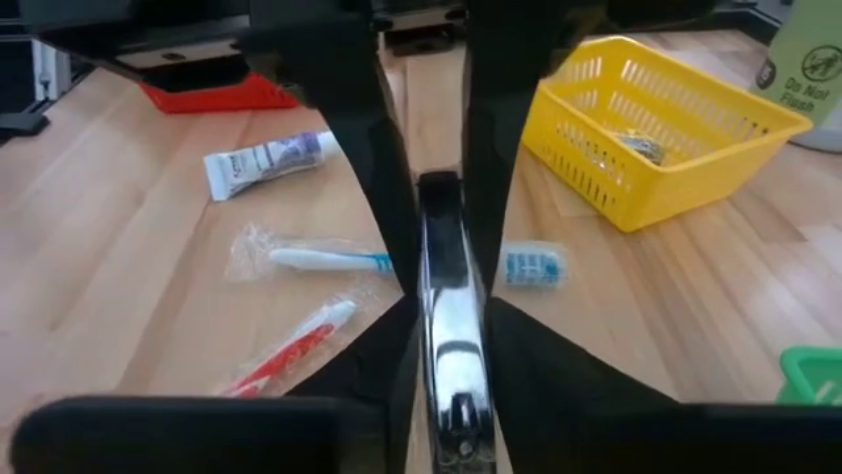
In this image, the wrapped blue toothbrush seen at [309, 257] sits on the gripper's left.
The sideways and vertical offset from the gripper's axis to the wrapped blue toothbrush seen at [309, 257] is 2.7 inches left and 1.4 inches down.
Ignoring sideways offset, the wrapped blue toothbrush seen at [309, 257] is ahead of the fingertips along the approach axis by 4.7 inches.
